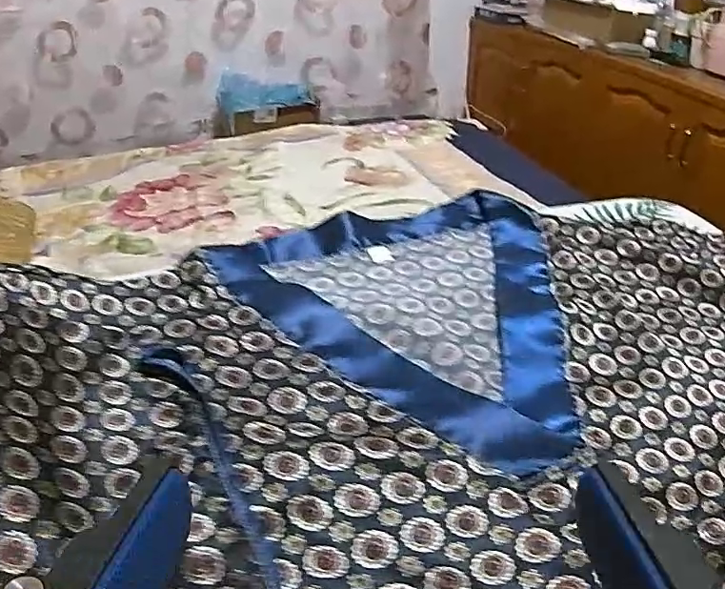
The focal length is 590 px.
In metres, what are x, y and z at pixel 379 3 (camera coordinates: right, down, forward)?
(0.058, -1.114, 2.055)

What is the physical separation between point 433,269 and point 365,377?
0.391 ft

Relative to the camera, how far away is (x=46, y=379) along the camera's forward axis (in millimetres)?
248

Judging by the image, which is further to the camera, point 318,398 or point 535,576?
point 318,398

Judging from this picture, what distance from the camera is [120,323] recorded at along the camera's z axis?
0.312 m

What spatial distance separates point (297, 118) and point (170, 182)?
2.585 feet

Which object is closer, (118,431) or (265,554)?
(265,554)

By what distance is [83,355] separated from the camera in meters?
0.275

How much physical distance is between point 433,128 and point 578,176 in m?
0.617

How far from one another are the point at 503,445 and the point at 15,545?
0.207 meters

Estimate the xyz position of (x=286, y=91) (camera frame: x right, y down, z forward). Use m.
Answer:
(-0.277, -0.733, 2.022)

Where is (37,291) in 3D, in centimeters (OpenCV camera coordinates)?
(-17.9, -0.4, 29.0)

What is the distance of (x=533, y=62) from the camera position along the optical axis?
6.443 feet

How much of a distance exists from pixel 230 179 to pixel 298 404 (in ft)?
3.492

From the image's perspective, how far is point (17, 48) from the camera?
163.9cm

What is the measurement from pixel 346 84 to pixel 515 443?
2.113m

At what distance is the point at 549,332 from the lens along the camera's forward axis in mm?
326

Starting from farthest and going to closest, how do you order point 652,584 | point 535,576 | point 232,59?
1. point 232,59
2. point 535,576
3. point 652,584

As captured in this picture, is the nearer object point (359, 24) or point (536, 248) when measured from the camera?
point (536, 248)

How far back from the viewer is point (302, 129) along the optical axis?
1500 mm

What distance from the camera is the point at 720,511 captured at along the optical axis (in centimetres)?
21.7

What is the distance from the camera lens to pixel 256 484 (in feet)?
0.759

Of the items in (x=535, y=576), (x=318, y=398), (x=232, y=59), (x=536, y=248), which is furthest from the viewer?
(x=232, y=59)
